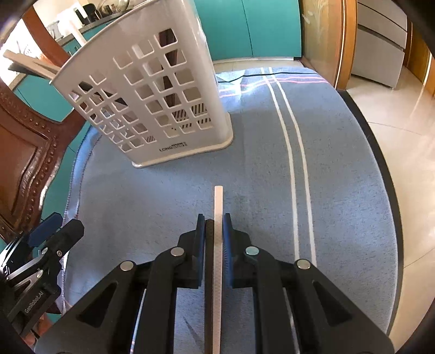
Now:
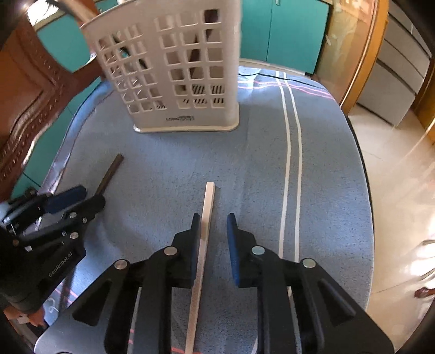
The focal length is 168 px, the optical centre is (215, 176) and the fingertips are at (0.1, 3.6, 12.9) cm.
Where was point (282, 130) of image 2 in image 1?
[279, 133]
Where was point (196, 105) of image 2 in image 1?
[184, 131]
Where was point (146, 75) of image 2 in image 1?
[125, 114]
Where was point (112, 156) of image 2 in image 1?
[118, 194]
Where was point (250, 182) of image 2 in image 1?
[256, 199]
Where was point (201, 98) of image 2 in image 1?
[186, 123]
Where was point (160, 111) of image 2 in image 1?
[152, 144]
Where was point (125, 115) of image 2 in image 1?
[121, 154]
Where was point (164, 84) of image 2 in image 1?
[146, 118]
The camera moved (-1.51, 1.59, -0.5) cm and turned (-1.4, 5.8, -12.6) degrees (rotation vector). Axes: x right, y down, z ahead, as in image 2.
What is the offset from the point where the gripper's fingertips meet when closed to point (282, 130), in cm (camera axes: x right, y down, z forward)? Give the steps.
Same point in image 1: (279, 133)
Lens distortion: small
Corrected for the turn = (279, 133) rotated by (1.4, -5.8, 12.6) degrees = (269, 143)
Parallax in x = 269 − 282 = -13 px
Pixels from centre = 269 − 215 = 54 px
Depth = (focal length × move right − pixels from centre × move ahead) / parallax = (168 × (-1.51) − 54 × (-0.5)) / (-13) = (-253.68 − (-27)) / (-13) = -226.68 / (-13) = 17.4 cm
Right of the camera ≈ 7.6 cm
Down from the camera ≈ -5.2 cm
Offset = (right, down, depth) − fingertips = (7.6, -5.2, 17.4) − (0.1, 3.6, 12.9) = (7.5, -8.8, 4.5) cm
Is that point where the fingertips would close? no
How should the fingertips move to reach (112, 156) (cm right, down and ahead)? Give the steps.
Same point in image 1: (118, 194)
Lens distortion: too large to triangulate
Estimated depth ≈ 17.2 cm
Right of the camera ≈ -12.3 cm
Down from the camera ≈ -2.4 cm
Offset = (right, down, depth) − fingertips = (-12.3, -2.4, 17.2) − (0.1, 3.6, 12.9) = (-12.4, -6.0, 4.3) cm
Is that point where the fingertips would close? no
